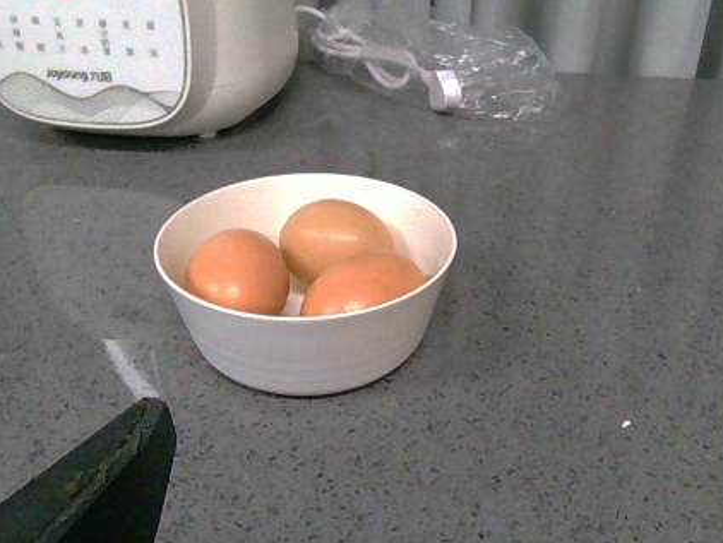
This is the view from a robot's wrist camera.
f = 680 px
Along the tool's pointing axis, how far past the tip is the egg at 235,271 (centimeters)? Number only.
14.8
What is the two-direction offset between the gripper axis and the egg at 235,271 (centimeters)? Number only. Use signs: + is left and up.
(6.5, -6.2)
